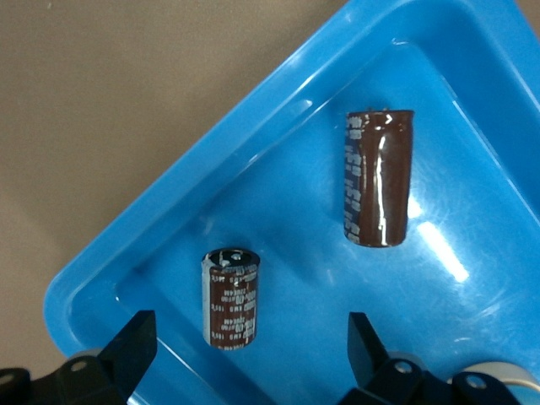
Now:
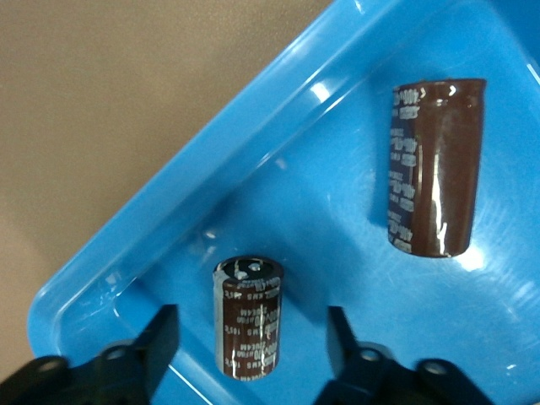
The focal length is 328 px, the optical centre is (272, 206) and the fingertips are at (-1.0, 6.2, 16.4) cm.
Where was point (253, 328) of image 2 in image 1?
[234, 306]
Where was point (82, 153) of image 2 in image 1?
[88, 161]
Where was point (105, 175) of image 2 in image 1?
[109, 180]
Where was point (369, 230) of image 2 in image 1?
[330, 226]
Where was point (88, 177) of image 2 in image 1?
[93, 182]
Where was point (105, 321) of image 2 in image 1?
[108, 305]
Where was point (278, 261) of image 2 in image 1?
[255, 252]
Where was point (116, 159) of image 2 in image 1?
[118, 166]
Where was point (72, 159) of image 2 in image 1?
[79, 166]
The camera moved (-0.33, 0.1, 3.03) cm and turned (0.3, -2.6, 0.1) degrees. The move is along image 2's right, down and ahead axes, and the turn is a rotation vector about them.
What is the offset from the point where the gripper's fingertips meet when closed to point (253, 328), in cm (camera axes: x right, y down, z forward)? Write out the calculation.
Match in image 1: (234, 306)
Lens distortion: small
Corrected for the turn = (234, 306) rotated by (-0.3, 2.6, -0.1) degrees = (249, 308)
Disparity in y = 308 - 328 = -20 px
Pixels from centre = 308 - 206 = 102 px
Depth = (focal length · move down - pixels from centre · move ahead) / disparity = (328 · 0.1 - 102 · 3.03) / (-20) = (32.8 - 309.06) / (-20) = -276.26 / (-20) = 13.8 cm
Right of the camera = (x - centre x) · depth / focal length = (253 - 272) · 13.8 / 328 = -0.8 cm
Down from the camera = (y - centre y) · depth / focal length = (328 - 206) · 13.8 / 328 = 5.1 cm
From the fingertips = (right, down, depth) - fingertips = (-0.8, 5.1, 13.8) - (-1.0, 6.2, 16.4) = (0.2, -1.1, -2.6) cm
Would closing now pinch that exact spot? maybe
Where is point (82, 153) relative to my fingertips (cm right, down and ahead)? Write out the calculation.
Match in image 1: (88, 161)
Lens distortion: small
Corrected for the turn = (88, 161) rotated by (-0.3, 2.6, -0.1) degrees = (107, 164)
Disparity in x = 107 - 82 = 25 px
Pixels from centre = 107 - 272 = -165 px
Depth = (focal length · move right - pixels from centre · move ahead) / disparity = (328 · (-0.33) - (-165) · 3.03) / 25 = (-108.24 - (-499.95)) / 25 = 391.71 / 25 = 15.7 cm
Right of the camera = (x - centre x) · depth / focal length = (82 - 272) · 15.7 / 328 = -9.1 cm
Down from the camera = (y - centre y) · depth / focal length = (153 - 206) · 15.7 / 328 = -2.5 cm
From the fingertips = (right, down, depth) - fingertips = (-9.1, -2.5, 15.7) - (-1.0, 6.2, 16.4) = (-8.1, -8.7, -0.7) cm
Would closing now pinch that exact spot? no
